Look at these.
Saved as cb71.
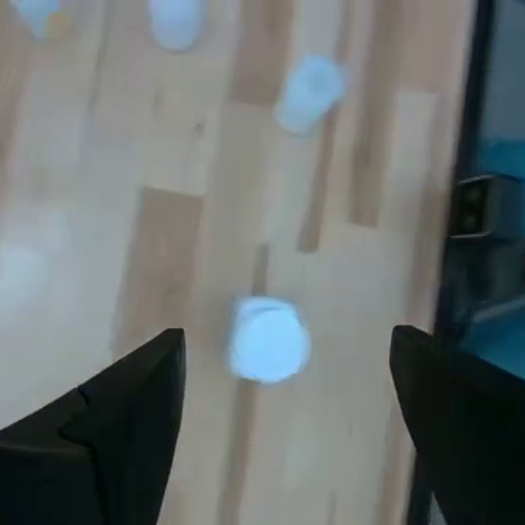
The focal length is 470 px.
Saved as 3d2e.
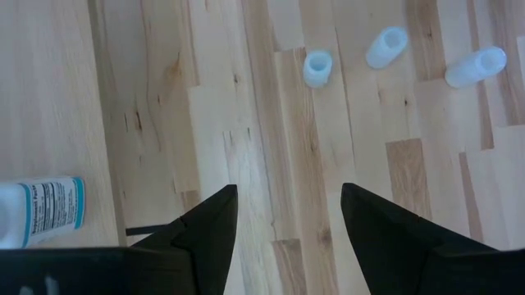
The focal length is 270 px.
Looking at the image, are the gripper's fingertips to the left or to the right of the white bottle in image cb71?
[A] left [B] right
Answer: [B]
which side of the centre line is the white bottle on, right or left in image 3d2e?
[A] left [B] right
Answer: [A]
